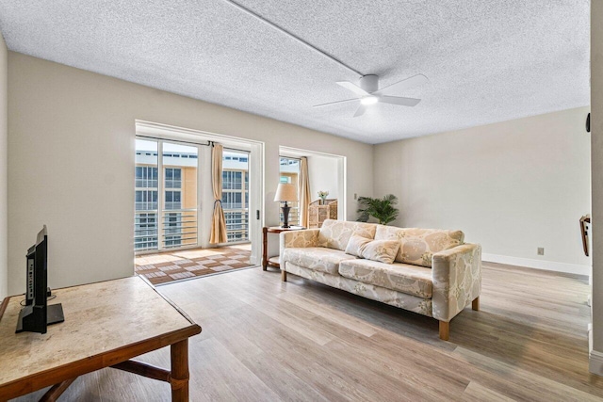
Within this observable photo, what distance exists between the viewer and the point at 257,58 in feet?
8.85

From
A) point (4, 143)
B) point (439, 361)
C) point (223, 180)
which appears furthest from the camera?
point (223, 180)

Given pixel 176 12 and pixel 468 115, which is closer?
pixel 176 12

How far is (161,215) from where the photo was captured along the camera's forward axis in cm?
575

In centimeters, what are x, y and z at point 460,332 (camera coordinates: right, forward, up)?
(133, 233, -111)

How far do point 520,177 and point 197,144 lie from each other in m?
6.12

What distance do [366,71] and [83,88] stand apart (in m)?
3.03

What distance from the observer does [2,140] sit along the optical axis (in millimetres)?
2395

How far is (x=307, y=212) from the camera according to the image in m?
7.60

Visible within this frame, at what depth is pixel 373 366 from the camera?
1859mm

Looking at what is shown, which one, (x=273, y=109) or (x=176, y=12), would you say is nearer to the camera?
(x=176, y=12)

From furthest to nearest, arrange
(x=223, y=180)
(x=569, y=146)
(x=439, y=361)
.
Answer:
(x=223, y=180) → (x=569, y=146) → (x=439, y=361)

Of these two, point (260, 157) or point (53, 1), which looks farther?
point (260, 157)

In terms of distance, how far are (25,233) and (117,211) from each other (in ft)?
2.56

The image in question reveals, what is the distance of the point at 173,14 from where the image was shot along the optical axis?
6.74 ft

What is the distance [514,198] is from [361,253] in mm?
3394

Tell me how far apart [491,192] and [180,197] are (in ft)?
20.0

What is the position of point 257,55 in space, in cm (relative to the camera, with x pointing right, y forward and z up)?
(-41, 262, 138)

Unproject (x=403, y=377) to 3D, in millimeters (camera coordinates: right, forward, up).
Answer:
(645, 1752, -1112)

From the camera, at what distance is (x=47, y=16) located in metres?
2.10

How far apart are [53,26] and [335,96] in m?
2.83

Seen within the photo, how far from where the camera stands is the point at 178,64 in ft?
9.29

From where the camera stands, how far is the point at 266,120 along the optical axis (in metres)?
4.66
